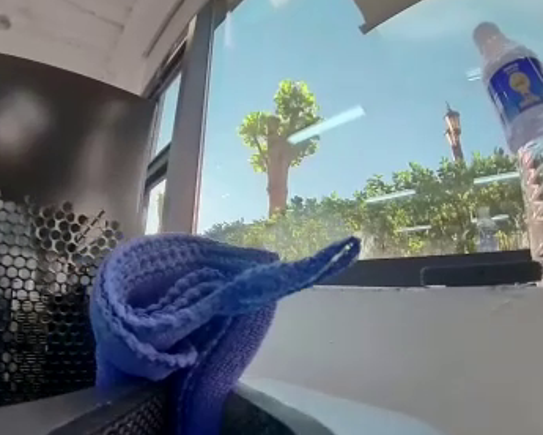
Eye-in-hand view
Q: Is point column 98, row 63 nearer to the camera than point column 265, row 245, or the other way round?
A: Closer: point column 265, row 245
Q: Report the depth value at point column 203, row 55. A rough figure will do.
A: The depth is 4 ft.
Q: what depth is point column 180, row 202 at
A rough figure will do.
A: Close to 3 ft.
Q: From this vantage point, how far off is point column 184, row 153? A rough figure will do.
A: About 4 ft from the camera.
